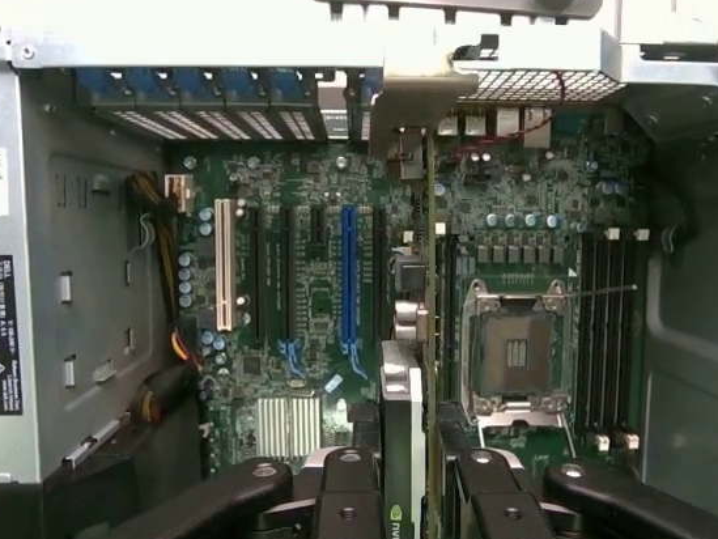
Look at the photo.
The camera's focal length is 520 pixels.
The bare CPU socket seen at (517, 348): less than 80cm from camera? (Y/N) Y
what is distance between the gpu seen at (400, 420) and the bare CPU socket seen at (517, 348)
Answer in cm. 24.0
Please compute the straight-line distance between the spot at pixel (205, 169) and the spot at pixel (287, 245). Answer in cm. 7.3
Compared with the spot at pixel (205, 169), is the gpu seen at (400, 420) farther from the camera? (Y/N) N
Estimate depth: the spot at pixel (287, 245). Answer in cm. 34.2
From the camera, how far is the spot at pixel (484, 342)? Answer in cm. 35.0
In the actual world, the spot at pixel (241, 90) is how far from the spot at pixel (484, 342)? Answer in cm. 22.5
